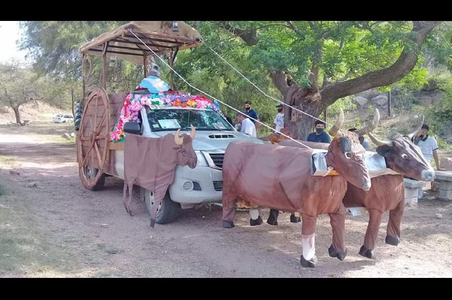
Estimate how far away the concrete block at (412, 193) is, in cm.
860.2
